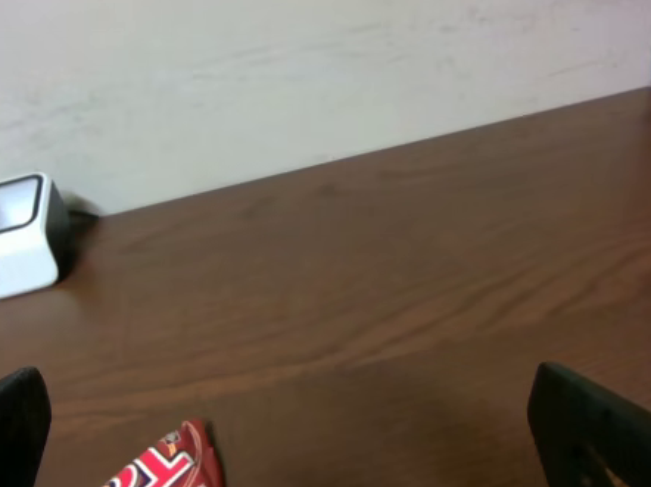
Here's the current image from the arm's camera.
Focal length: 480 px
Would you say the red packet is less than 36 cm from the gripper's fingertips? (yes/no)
Yes
